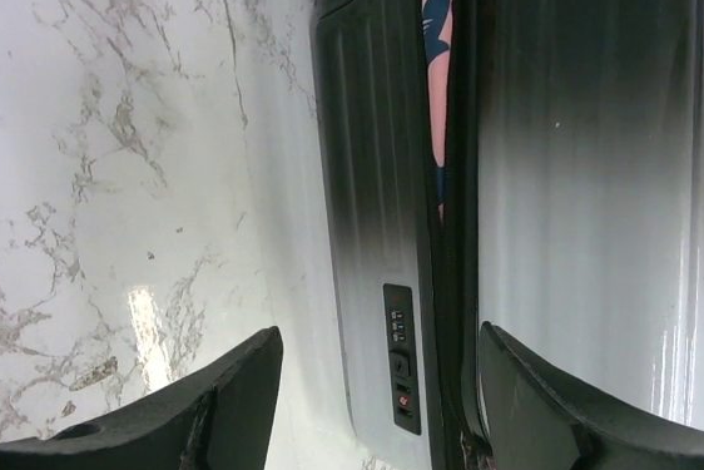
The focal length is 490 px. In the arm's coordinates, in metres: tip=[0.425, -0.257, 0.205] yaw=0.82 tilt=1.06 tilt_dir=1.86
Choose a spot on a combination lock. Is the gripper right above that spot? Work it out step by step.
Combination lock: at (401, 374)
Where the gripper would land: (168, 303)
Offset right in the image ≈ 0.121 m
Offset up in the image ≈ -0.049 m
Image right, in the arm's axes = (cos(yaw), sin(yaw)) = (cos(0.82), sin(0.82)) = (0.682, 0.731)
Image up, in the arm's axes = (-sin(yaw), cos(yaw)) = (-0.731, 0.682)
Move = offset right * image right + offset up * image up = 0.121 * (0.682, 0.731) + (-0.049) * (-0.731, 0.682) = (0.118, 0.055) m
Goal = tip + move = (0.425, -0.257) + (0.118, 0.055) = (0.543, -0.202) m
Length of the move = sqrt(0.118^2 + 0.055^2) = 0.130 m
Lined up (within 0.02 m)? 0.130 >= 0.02, so no
